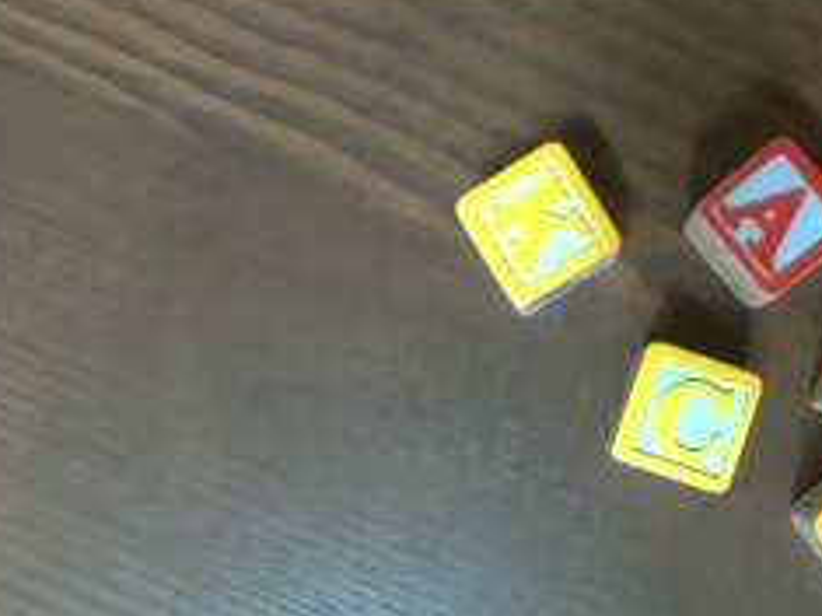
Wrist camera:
- Camera-to-yellow block near (547, 239) range? Roughly is fine.
- 11 in.
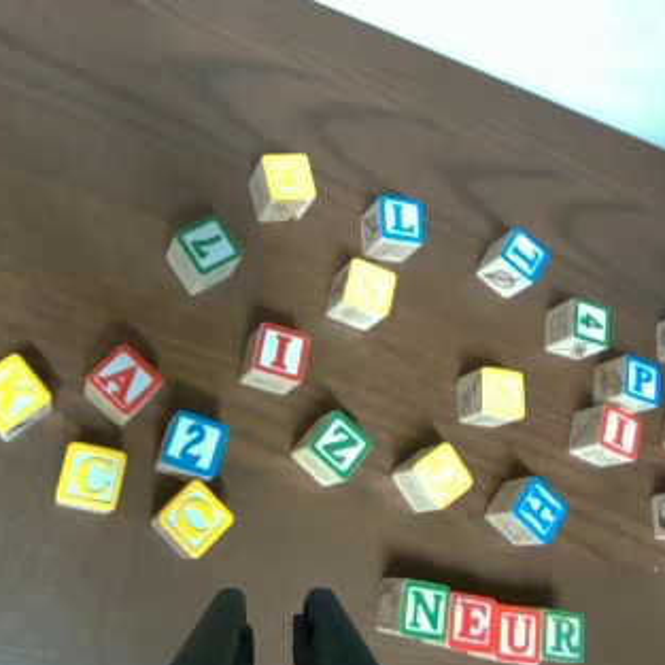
- Camera-to-yellow block near (96, 466) range? Roughly is fine.
- 14 in.
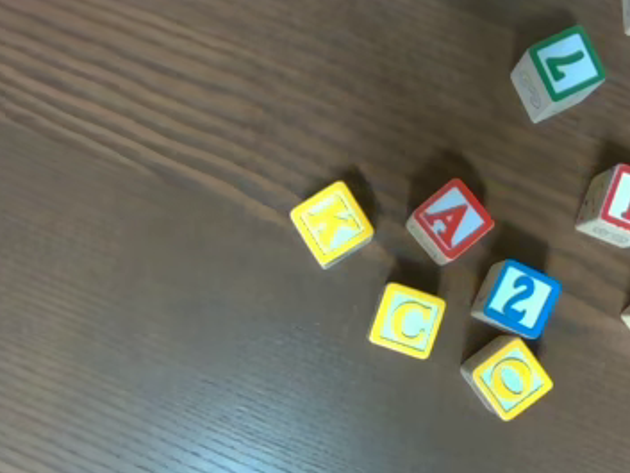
- Camera-to-green-faced cube near (555, 77) range? Roughly is fine.
- 11 in.
